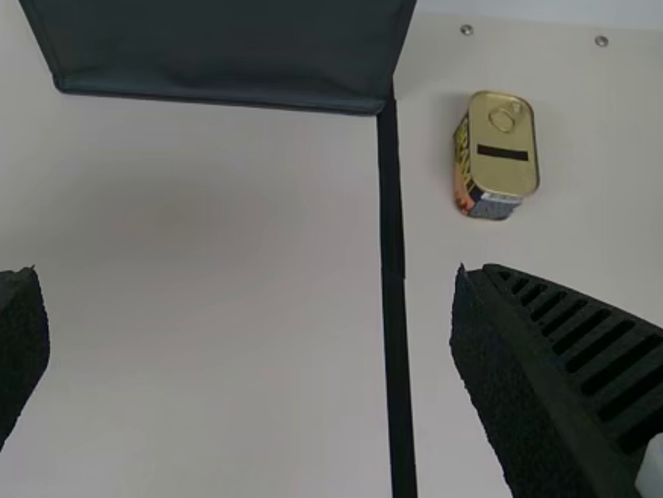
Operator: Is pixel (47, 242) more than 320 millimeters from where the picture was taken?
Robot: Yep
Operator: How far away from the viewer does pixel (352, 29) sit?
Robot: About 458 millimeters
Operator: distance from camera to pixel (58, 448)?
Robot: About 391 millimeters
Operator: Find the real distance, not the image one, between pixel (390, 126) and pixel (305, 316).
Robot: About 198 millimeters
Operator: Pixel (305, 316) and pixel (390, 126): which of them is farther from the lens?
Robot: Pixel (390, 126)
